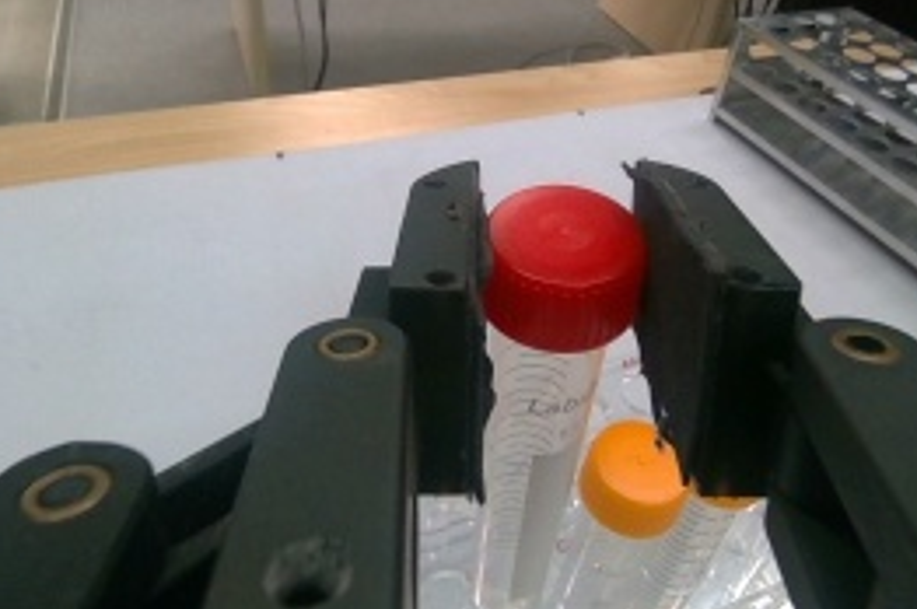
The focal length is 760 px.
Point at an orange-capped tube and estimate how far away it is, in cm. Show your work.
Location: (635, 477)
Edge pixels: (581, 525), (664, 538)
Size in the image = sqrt((664 - 581)^2 + (538 - 525)^2) = 84 px
Actual size ≈ 1.6 cm
Distance from the camera = focal length * actual size / size in the image = 760 * 1.6 / 84 = 14.5 cm
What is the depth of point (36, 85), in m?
1.790
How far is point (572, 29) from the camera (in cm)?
233.7
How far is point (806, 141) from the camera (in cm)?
45.9
